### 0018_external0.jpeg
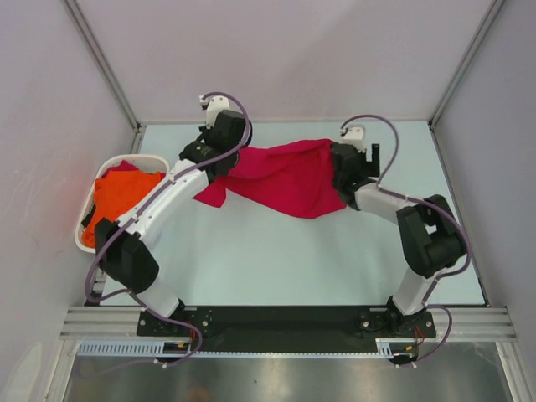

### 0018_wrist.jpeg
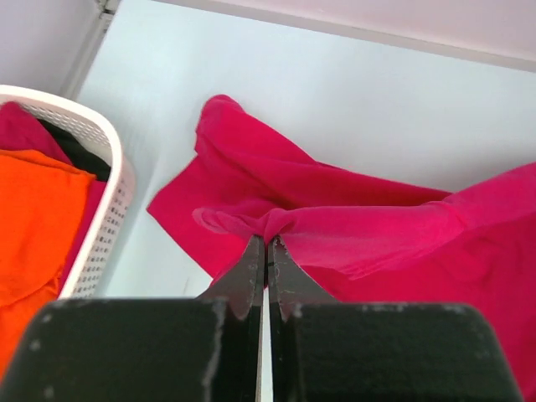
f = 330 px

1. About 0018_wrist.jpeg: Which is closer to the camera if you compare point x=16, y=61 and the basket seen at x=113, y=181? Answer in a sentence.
The nearer to the camera, of point x=16, y=61 and the basket seen at x=113, y=181, is the basket seen at x=113, y=181.
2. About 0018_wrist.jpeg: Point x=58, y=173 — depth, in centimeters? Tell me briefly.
Looking through the camera, point x=58, y=173 is about 35.0 centimetres away.
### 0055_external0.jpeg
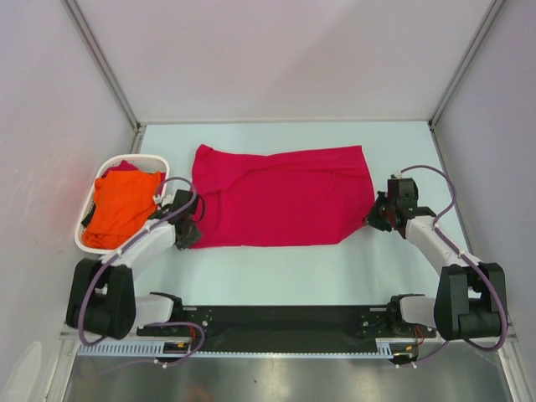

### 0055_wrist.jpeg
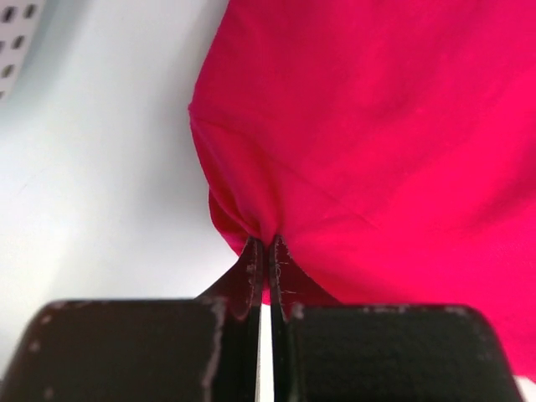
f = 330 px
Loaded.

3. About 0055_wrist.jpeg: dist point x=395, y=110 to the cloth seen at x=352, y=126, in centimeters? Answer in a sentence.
The distance separating point x=395, y=110 and the cloth seen at x=352, y=126 is roughly 1.9 centimetres.
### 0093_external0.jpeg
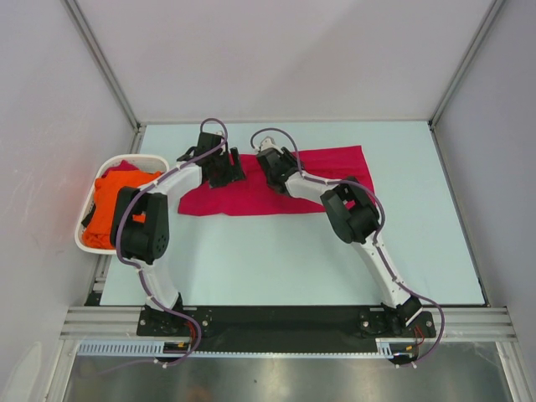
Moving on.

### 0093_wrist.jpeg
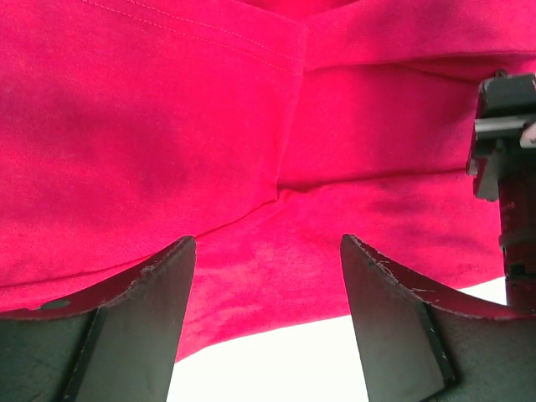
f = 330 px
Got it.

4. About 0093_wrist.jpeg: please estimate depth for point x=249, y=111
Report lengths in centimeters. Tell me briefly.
The camera is separated from point x=249, y=111 by 18.0 centimetres.
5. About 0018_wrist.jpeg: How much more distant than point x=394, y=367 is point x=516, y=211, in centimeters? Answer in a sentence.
Measured from the camera, point x=516, y=211 sits behind point x=394, y=367 by 32.4 centimetres.
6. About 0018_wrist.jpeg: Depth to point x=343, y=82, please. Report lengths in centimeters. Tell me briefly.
Looking through the camera, point x=343, y=82 is about 44.3 centimetres away.
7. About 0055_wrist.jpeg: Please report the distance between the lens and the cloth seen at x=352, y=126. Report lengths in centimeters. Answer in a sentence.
The distance between the lens and the cloth seen at x=352, y=126 is 13.6 centimetres.
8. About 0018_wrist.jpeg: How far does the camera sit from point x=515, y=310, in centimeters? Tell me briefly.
Point x=515, y=310 sits 35.6 centimetres from the camera.
